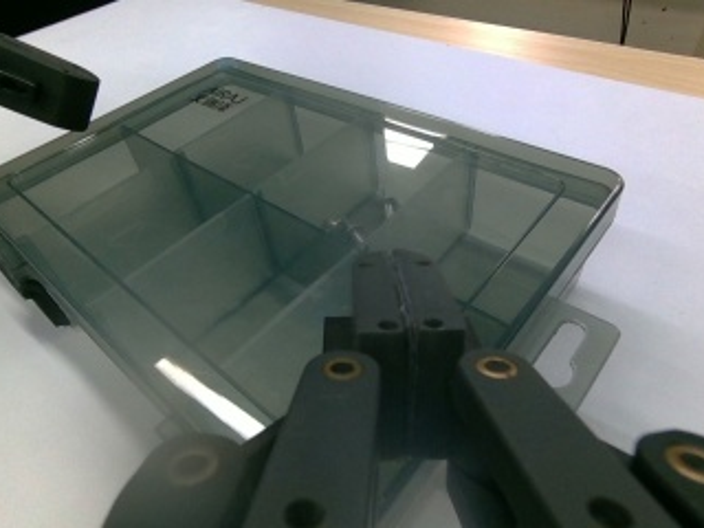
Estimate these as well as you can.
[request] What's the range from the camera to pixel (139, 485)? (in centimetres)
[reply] Roughly 5.1 centimetres.
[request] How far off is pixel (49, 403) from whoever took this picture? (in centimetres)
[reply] About 16.3 centimetres from the camera.
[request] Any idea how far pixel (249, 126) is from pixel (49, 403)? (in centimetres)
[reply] Estimated: 13.5 centimetres.
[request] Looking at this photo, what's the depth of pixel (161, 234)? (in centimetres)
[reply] 19.8 centimetres.
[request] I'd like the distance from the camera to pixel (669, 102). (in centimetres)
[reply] About 25.6 centimetres from the camera.
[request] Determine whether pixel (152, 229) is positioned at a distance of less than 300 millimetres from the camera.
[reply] Yes.
